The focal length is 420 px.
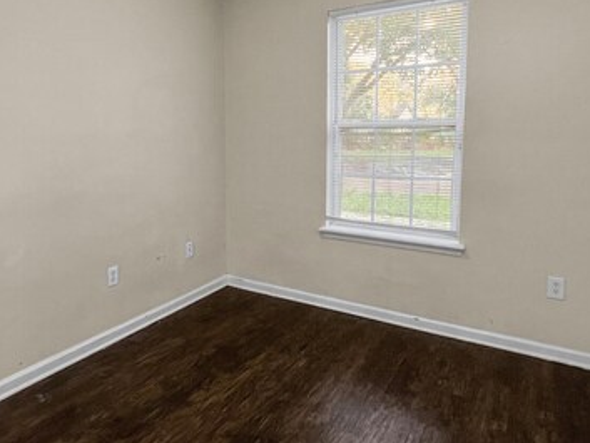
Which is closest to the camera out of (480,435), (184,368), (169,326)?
(480,435)

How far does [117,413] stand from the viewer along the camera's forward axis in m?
2.03

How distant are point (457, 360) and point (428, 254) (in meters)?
0.64

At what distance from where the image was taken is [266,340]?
278 centimetres

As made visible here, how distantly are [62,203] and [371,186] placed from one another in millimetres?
2032

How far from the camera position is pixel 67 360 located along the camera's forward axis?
7.86 feet

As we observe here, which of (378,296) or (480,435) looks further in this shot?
(378,296)

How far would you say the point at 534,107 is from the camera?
2474mm

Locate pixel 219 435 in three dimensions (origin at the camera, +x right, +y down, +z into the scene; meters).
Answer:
(-0.35, 0.92, 1.93)

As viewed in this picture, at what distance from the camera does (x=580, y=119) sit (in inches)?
94.1

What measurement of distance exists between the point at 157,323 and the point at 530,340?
2.34 metres

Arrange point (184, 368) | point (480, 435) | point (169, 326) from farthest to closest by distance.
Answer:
point (169, 326)
point (184, 368)
point (480, 435)

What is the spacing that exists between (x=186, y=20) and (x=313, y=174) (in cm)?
148

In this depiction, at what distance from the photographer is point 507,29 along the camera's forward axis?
244 centimetres

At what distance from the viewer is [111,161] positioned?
2.51 m

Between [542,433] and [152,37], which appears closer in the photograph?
[542,433]

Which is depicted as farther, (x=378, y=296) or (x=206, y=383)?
(x=378, y=296)

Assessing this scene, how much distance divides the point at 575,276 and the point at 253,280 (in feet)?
7.14

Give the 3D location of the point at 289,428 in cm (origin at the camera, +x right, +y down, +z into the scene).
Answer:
(-4, 91, 200)

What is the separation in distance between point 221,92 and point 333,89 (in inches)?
37.2

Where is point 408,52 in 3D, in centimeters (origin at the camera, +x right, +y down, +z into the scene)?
(73, -113, 277)

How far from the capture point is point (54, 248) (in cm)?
225

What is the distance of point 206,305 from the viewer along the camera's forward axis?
3.29 metres
